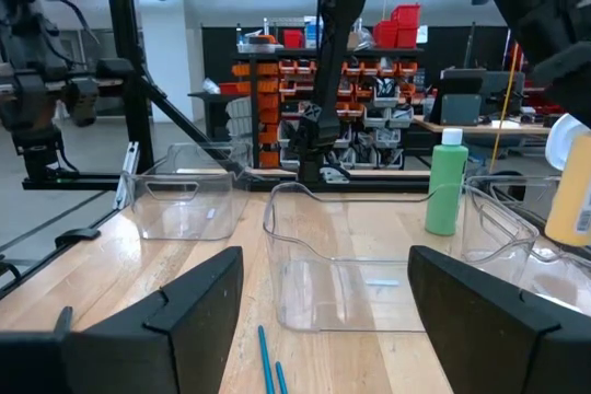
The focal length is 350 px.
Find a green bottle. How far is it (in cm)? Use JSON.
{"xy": [450, 153], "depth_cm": 51.8}
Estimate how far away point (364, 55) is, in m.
2.190
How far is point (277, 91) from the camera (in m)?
2.543
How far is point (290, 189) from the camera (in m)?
0.760
